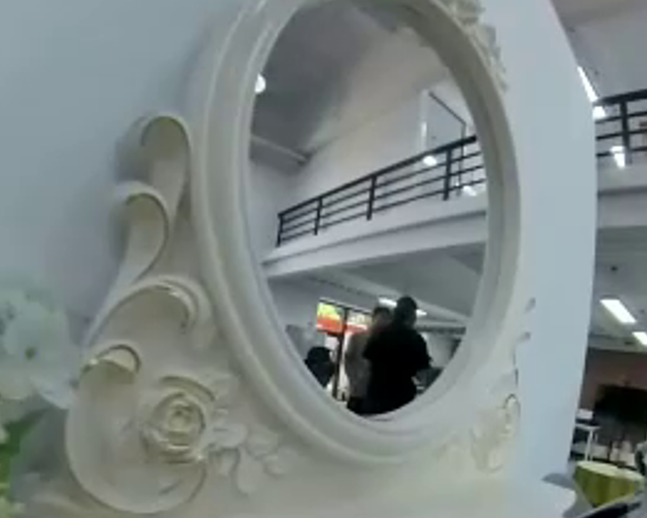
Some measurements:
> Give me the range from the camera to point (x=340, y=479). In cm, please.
Approximately 34.7 cm.
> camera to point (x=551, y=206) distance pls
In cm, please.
Close to 72.6 cm.
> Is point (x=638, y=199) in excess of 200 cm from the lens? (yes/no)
Yes
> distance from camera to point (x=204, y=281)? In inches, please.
Roughly 11.4 in.
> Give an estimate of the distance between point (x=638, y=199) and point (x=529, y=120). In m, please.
Around 2.639 m.
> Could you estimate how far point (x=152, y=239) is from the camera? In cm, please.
The camera is 27.9 cm from point (x=152, y=239).
